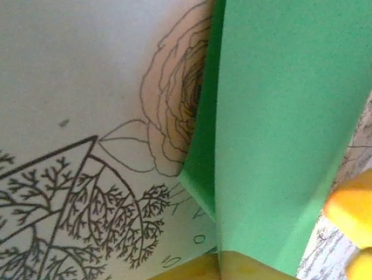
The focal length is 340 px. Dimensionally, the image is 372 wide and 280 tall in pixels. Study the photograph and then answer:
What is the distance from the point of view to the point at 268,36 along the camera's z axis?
0.078 m

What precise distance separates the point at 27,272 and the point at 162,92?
0.135 feet

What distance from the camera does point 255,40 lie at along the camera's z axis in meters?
0.076

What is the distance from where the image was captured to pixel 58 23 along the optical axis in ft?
0.160

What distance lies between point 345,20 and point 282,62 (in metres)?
0.032

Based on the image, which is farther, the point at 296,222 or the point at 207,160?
the point at 296,222

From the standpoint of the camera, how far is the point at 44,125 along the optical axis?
0.054 m

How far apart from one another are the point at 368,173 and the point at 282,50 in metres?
0.114

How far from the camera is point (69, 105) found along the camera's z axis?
55 millimetres

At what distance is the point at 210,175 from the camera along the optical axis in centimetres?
8.6

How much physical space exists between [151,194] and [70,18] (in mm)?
41

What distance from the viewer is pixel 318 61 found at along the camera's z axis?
0.098 meters

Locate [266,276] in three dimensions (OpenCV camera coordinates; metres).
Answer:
(0.018, 0.030, 0.074)

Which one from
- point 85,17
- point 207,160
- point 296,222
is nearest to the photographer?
point 85,17

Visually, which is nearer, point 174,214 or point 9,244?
point 9,244

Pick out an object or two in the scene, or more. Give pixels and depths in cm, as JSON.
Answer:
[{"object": "paper", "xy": [299, 92], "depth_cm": 9.7}]

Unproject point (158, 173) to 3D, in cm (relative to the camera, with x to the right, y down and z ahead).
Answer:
(-0.6, 0.8, 7.6)

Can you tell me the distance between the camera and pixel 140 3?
0.182ft
